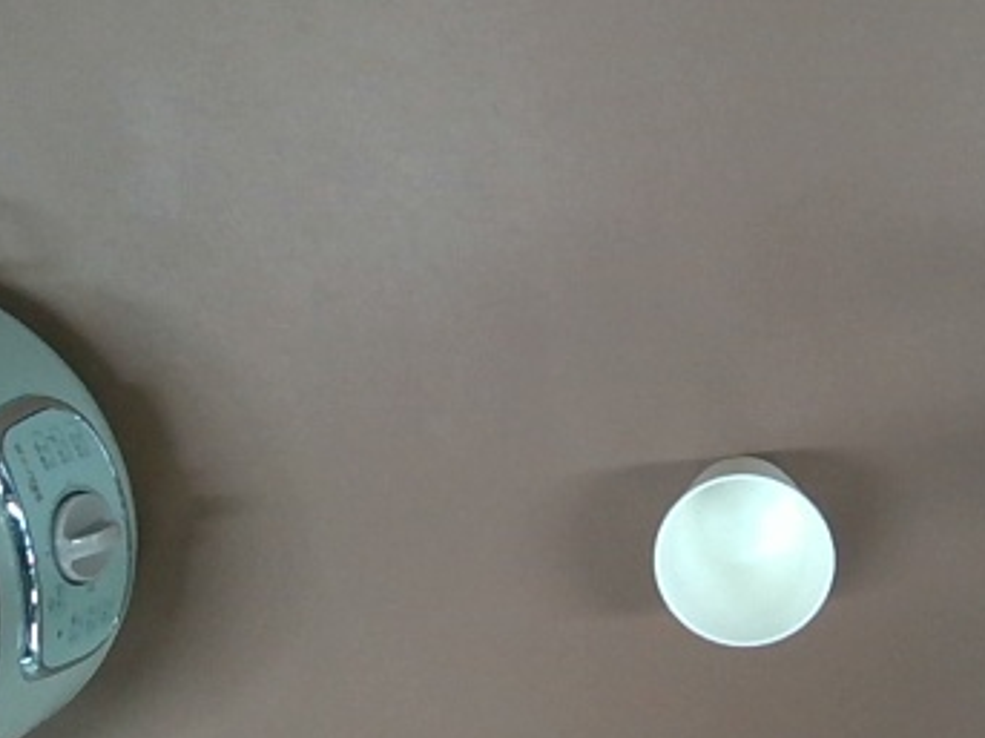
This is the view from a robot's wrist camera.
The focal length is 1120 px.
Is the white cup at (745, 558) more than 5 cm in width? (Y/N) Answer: Y
